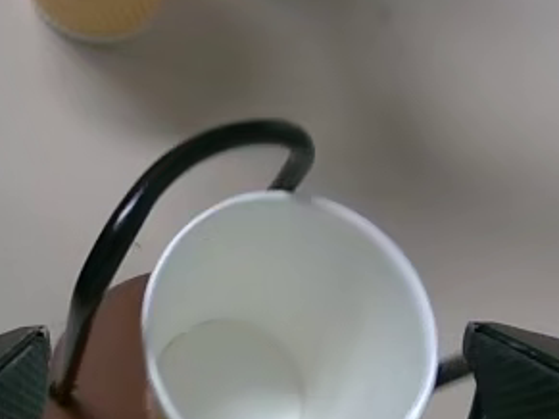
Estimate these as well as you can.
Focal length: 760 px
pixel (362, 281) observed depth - 21 cm
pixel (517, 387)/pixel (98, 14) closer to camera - Pixel (517, 387)
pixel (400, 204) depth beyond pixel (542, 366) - 24 cm
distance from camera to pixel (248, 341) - 28 cm
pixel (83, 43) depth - 31 cm
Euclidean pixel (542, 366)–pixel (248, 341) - 20 cm
